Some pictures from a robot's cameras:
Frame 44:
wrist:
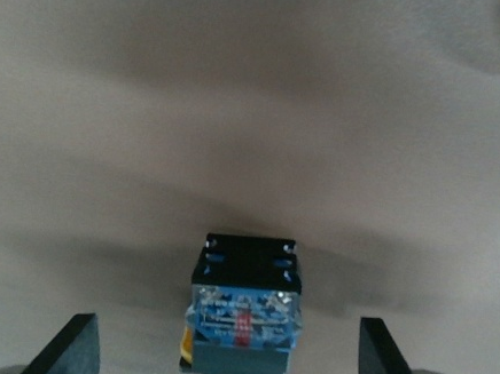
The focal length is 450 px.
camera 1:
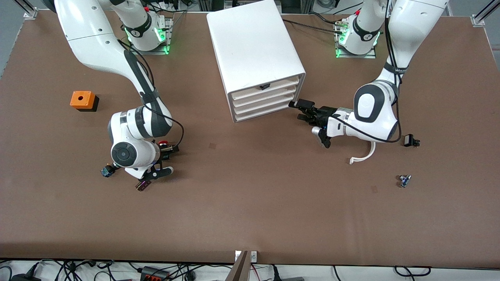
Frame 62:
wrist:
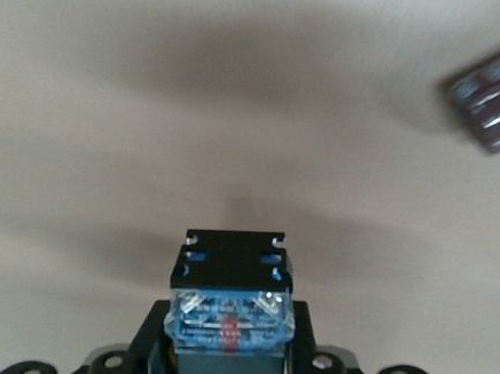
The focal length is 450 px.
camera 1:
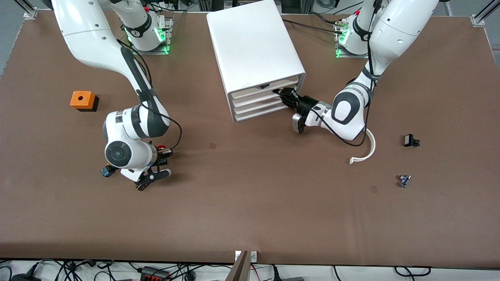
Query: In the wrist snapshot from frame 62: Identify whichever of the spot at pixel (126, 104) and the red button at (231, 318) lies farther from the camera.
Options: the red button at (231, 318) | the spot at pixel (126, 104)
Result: the spot at pixel (126, 104)
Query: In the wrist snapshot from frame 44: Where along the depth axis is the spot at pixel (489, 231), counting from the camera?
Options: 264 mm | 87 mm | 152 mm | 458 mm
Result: 152 mm
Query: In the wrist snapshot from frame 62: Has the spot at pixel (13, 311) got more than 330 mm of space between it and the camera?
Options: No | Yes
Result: No
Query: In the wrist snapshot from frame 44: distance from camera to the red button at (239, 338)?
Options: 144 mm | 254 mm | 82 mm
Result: 144 mm
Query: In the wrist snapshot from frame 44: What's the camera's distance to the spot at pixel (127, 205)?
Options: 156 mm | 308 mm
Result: 156 mm
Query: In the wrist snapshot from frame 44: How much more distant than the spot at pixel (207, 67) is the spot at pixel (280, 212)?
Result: 22 mm
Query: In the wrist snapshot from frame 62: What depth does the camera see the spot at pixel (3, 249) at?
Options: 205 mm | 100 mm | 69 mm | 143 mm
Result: 205 mm
